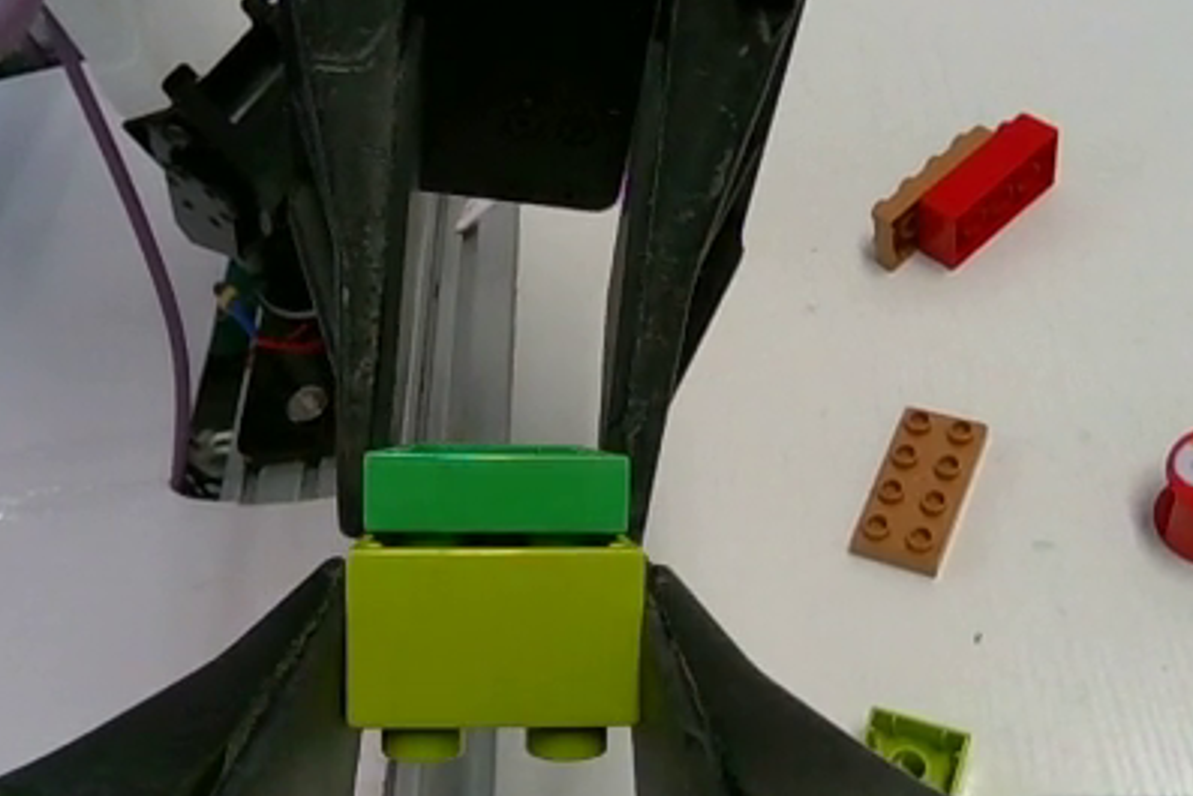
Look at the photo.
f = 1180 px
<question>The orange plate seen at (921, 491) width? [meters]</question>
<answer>0.031</answer>
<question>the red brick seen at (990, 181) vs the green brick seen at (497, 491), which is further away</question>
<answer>red brick</answer>
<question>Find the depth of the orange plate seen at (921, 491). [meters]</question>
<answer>0.436</answer>
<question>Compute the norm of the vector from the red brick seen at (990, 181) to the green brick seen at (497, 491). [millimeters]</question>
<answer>404</answer>
